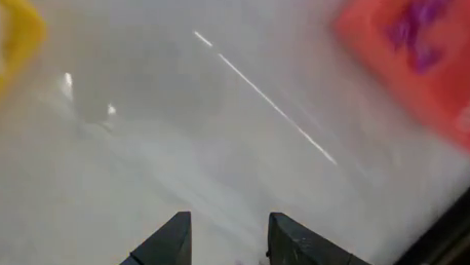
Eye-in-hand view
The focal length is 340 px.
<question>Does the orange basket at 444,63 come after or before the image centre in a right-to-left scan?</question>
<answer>before</answer>
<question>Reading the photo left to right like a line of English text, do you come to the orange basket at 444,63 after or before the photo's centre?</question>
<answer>after</answer>
